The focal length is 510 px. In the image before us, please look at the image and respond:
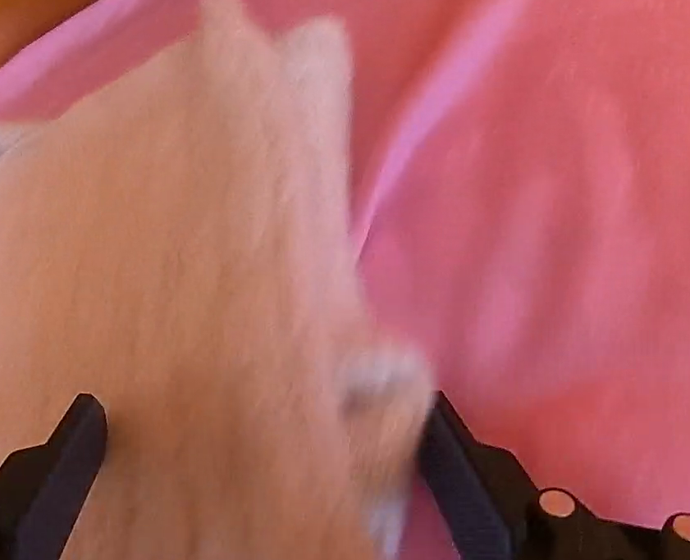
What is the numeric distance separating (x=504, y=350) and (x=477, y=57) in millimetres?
111

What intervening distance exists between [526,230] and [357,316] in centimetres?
5.3

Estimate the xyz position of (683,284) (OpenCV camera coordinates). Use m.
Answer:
(0.090, 0.002, 0.111)

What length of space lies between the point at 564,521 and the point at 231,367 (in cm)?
8.6

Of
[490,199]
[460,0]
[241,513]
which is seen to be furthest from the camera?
[460,0]

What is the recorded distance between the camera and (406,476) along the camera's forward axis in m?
0.11

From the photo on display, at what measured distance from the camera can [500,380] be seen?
0.12 metres

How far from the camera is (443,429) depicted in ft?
0.34

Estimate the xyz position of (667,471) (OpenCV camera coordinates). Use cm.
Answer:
(7.7, 4.3, 9.4)

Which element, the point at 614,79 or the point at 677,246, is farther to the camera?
the point at 614,79

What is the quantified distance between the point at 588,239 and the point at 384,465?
8.0cm

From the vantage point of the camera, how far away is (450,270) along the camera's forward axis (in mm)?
138

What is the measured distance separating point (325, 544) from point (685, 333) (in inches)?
3.93

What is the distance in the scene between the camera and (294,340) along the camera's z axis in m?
0.12

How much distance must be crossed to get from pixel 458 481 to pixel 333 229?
0.08 m

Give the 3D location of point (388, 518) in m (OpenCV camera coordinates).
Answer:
(0.012, 0.054, 0.107)

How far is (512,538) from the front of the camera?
73 millimetres

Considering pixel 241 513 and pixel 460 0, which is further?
pixel 460 0

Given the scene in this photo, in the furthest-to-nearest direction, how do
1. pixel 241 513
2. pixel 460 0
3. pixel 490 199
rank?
1. pixel 460 0
2. pixel 490 199
3. pixel 241 513

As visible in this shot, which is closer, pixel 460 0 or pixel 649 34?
pixel 649 34

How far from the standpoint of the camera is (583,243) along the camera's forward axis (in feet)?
0.42

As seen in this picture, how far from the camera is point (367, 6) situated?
0.715 ft

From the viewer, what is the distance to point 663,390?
0.10 meters
